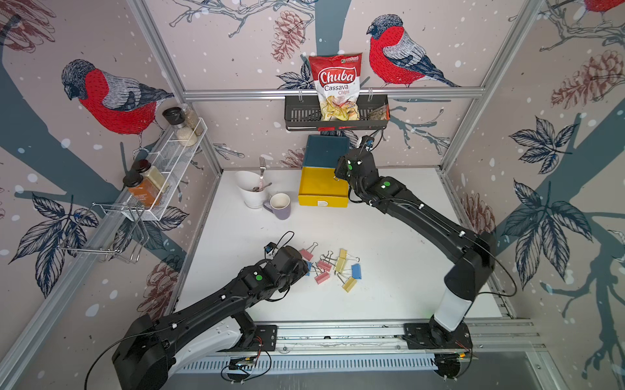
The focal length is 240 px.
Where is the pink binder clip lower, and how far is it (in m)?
(319, 278), 0.858 m
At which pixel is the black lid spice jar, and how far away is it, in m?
(186, 136), 0.842 m
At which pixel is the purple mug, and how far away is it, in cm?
(280, 203), 101.5 cm
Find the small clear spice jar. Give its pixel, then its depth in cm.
(192, 121), 86.9 cm
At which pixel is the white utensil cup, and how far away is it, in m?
(248, 183), 1.053 m
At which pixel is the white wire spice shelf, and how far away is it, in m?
(175, 149), 0.865 m
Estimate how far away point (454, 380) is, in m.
0.677
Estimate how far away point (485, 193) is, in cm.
97.5
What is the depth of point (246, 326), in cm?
68.3
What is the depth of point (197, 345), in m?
0.522
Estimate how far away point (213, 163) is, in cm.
121.4
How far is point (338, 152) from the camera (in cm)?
98.2
